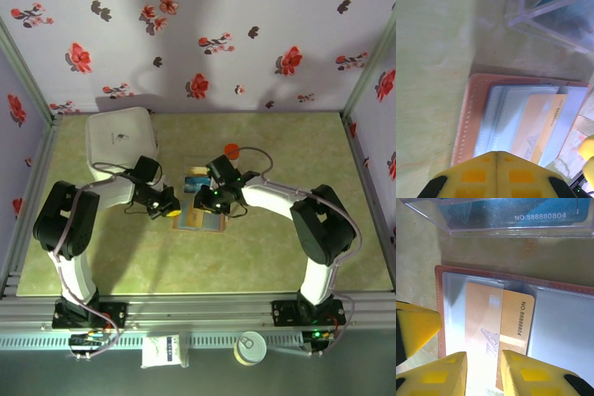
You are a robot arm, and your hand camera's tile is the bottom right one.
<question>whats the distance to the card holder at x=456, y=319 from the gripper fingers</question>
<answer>6.1cm</answer>
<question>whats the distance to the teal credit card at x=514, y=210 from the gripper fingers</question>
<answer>8.5cm</answer>
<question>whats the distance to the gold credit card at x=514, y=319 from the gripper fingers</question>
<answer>3.5cm</answer>
